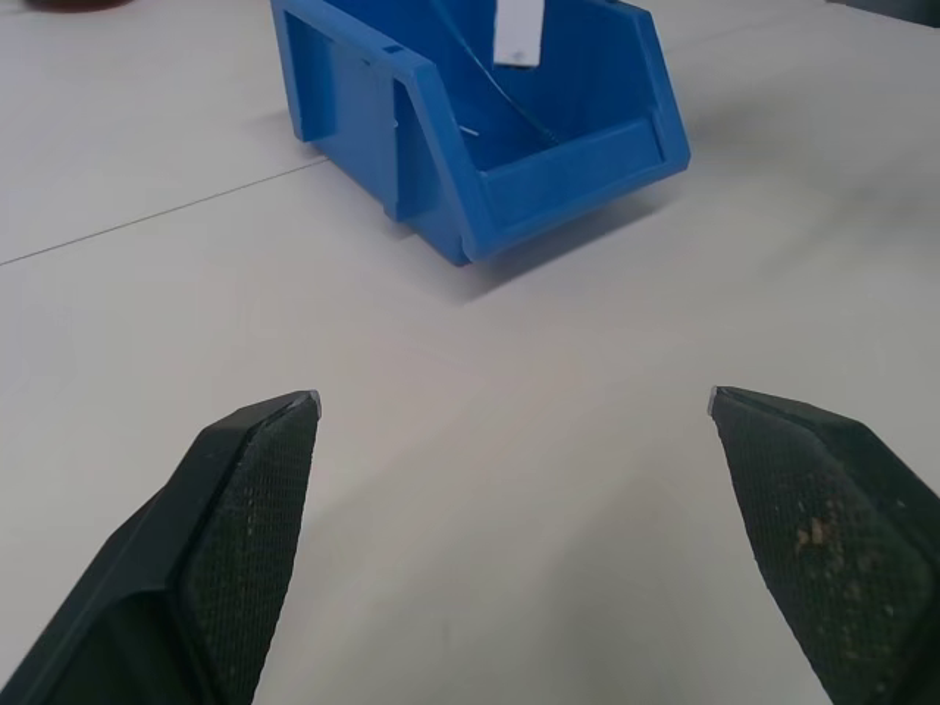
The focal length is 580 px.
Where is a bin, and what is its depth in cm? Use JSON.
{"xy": [557, 168], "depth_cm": 24.2}
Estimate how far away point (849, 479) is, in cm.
6.7
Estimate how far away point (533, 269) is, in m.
0.274
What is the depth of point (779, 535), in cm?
8.0
